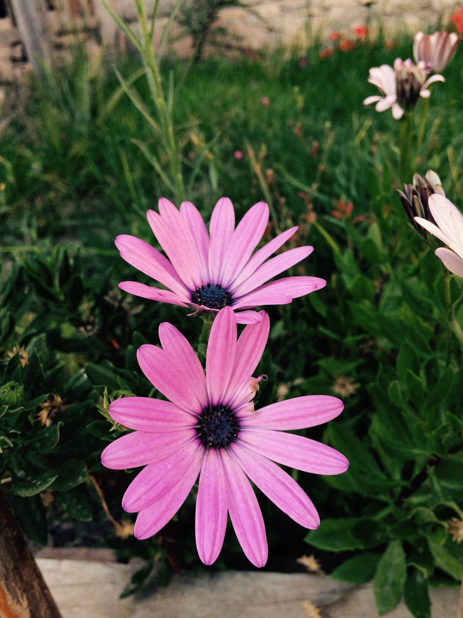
Question: Camera distance of the green stem @ (407, 147)? Roughly is fine.
Answer: 37 centimeters

Question: distance from camera to the pink daisy flower @ (218, 441)? Roughly is fine.
Answer: 23 centimeters

Question: What is the distance between the camera and the white flower @ (400, 86)? Roughly is fine.
Answer: 35 centimeters

Question: Camera-to-spot at pixel (264, 434) range? Roughly is fine.
Answer: 23 centimeters

Question: Does the spot at pixel (168, 467) appear closer to the camera than the spot at pixel (202, 254) in this picture?
Answer: Yes

Question: What's the range from the camera to the pink petal @ (245, 512)? Roughly is fine.
Answer: 22 centimeters

Question: Which is closer: the flower center disc @ (217, 426), the spot at pixel (104, 378)?
Answer: The flower center disc @ (217, 426)

